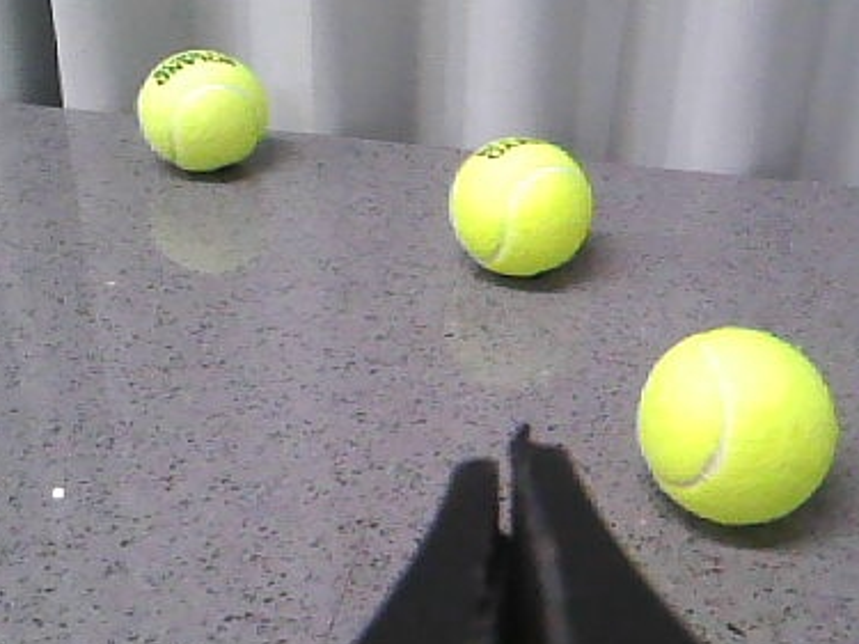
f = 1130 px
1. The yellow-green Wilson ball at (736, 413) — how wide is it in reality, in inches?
Close to 2.6 in.
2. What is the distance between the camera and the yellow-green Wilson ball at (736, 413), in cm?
That's 36.6 cm.
